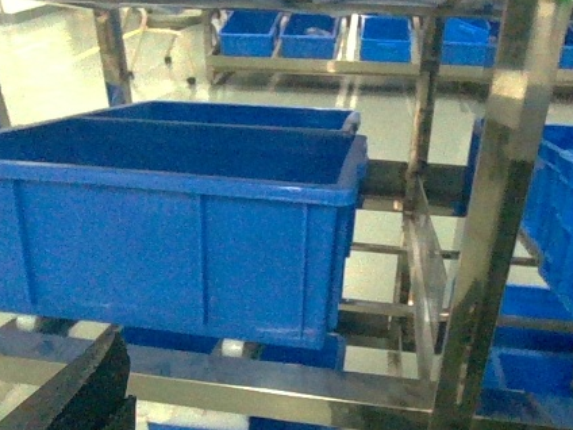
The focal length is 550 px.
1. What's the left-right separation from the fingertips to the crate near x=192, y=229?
The TCP must translate sideways to align with the crate near x=192, y=229, by 0.118 m to the left.
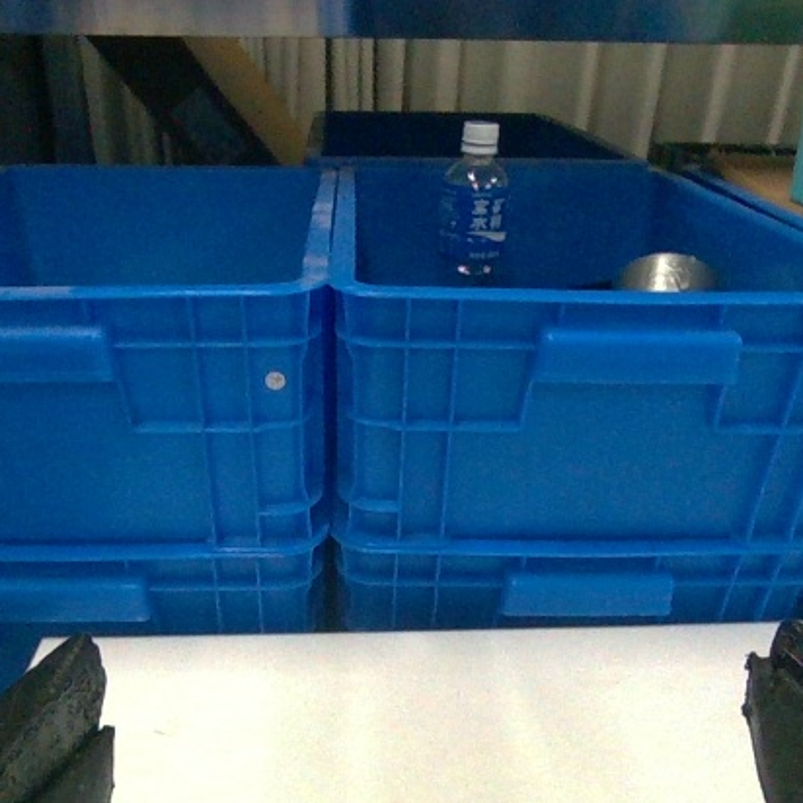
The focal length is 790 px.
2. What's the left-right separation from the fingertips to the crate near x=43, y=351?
The TCP must translate sideways to align with the crate near x=43, y=351, by 0.167 m to the left.
